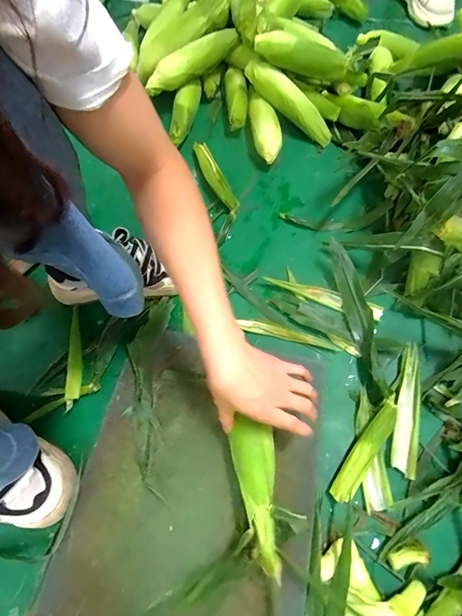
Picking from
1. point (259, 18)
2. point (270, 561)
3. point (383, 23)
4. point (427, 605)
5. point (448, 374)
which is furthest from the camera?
point (383, 23)

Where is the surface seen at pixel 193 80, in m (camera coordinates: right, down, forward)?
(-0.084, -0.506, 0.745)

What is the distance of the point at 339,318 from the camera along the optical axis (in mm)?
567

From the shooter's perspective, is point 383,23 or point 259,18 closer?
point 259,18

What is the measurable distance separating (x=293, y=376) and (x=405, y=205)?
376 millimetres

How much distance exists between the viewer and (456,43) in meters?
0.60

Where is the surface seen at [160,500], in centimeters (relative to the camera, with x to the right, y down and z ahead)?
(-9.3, 25.4, 44.1)

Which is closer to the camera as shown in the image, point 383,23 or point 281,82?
point 281,82

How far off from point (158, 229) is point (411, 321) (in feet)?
1.50

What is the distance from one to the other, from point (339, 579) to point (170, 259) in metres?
0.42

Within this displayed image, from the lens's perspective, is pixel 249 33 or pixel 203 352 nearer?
pixel 203 352

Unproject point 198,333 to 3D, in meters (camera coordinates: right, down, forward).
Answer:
(-0.036, 0.029, 0.375)

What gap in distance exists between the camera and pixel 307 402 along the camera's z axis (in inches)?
15.87

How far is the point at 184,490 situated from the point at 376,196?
63.7 cm

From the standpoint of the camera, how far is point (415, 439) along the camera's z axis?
477 millimetres

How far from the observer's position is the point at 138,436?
0.47 metres

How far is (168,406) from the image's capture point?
1.643 ft

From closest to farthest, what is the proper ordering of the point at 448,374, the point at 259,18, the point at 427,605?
the point at 427,605, the point at 448,374, the point at 259,18

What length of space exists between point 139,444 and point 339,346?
1.120 feet

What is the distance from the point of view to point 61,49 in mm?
189

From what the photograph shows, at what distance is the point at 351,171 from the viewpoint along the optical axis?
705 mm

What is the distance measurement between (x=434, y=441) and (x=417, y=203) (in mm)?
361

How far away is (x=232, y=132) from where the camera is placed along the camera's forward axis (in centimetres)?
76.5
